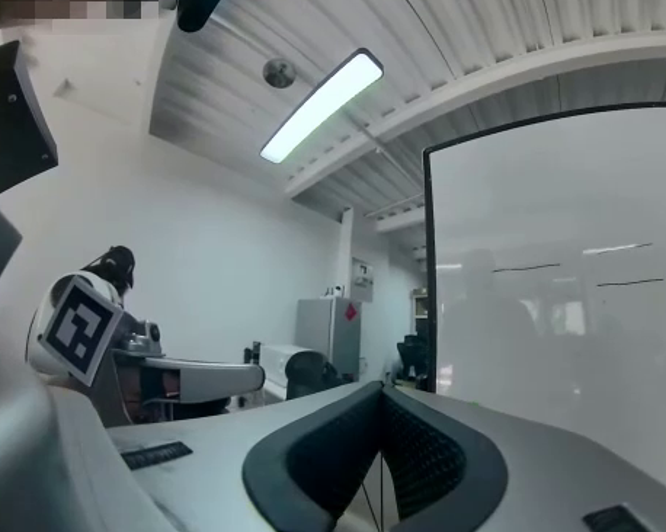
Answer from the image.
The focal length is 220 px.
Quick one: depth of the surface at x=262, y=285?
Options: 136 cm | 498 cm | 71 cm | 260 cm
260 cm
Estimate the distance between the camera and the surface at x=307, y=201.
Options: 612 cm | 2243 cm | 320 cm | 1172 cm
320 cm
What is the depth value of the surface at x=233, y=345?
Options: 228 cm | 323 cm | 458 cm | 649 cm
228 cm
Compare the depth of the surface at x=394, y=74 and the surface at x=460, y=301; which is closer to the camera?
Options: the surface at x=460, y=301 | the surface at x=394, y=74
the surface at x=460, y=301
